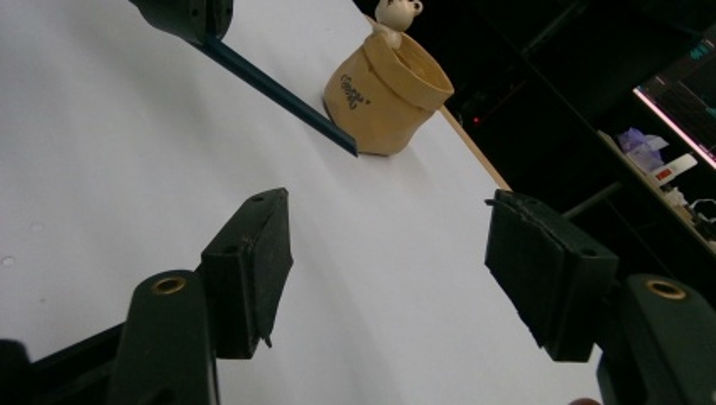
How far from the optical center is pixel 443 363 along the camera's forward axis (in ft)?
0.678

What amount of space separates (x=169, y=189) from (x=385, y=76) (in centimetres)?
16.1

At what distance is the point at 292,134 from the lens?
25.9 centimetres

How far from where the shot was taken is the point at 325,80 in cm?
34.4

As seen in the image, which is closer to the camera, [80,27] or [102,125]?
[102,125]

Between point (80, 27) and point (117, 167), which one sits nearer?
point (117, 167)

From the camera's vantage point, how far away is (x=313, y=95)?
12.30 inches

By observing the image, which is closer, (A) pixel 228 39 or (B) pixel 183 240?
(B) pixel 183 240

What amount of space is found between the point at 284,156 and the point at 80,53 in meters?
0.120

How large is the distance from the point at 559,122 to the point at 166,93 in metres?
1.762

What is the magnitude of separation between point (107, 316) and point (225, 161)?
10.2cm

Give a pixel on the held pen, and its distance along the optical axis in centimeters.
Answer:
[279,90], 13.6 centimeters

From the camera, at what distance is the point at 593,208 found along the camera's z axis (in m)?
1.512

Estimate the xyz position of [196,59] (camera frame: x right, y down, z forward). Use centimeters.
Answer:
(-10.8, -9.6, 24.6)

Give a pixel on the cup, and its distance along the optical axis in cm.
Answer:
(384,97), 26.5 cm

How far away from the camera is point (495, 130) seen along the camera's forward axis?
6.254 feet

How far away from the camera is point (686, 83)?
128.1cm

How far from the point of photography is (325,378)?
16.0 centimetres

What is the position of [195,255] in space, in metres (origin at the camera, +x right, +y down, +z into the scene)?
(-0.071, 0.023, 0.161)
